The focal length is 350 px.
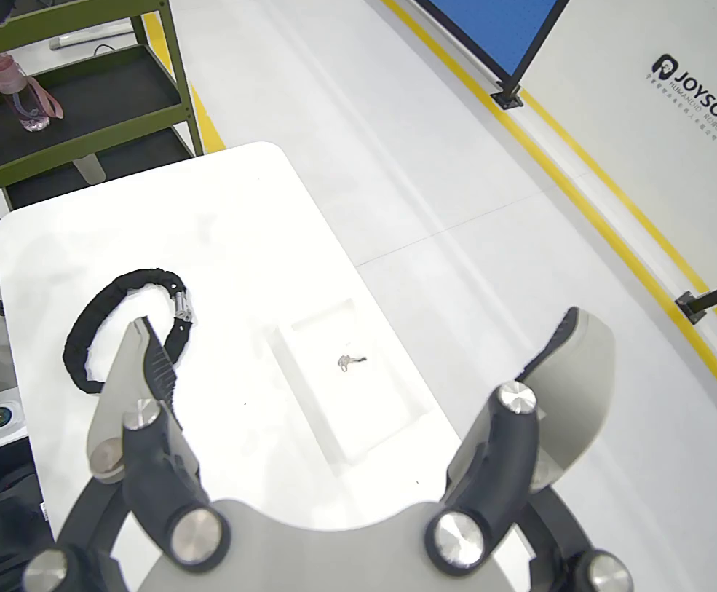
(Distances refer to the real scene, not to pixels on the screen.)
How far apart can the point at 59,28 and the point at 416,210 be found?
130.3 cm

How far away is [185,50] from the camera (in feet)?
5.803

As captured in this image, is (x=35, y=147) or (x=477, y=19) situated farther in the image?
(x=477, y=19)

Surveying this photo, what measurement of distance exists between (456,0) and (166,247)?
8.099 feet

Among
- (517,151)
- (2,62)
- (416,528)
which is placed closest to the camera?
(416,528)

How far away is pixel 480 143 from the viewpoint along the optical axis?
189.1 centimetres

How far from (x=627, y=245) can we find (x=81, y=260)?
2.235 meters

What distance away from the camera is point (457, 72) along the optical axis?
215.2cm

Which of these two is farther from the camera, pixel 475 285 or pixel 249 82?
pixel 249 82

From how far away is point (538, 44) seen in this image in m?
1.843

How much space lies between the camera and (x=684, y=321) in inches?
65.00

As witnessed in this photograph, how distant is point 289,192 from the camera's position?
0.746 m

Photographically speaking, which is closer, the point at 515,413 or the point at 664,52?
the point at 515,413

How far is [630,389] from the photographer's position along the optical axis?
142.7 cm

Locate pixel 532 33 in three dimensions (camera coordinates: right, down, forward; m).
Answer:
(0.937, -1.417, 1.842)

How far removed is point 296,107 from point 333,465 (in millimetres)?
1732

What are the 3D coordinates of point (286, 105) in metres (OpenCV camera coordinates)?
(-0.376, -0.961, 1.723)

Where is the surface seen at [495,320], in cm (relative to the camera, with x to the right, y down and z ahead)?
(54.3, 10.3, 142.8)

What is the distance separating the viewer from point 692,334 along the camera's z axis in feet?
5.332

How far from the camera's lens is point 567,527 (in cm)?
7.8

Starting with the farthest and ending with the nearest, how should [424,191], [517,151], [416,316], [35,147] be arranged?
[517,151] → [424,191] → [416,316] → [35,147]

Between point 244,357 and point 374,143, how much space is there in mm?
1453

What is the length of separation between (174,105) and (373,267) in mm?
875
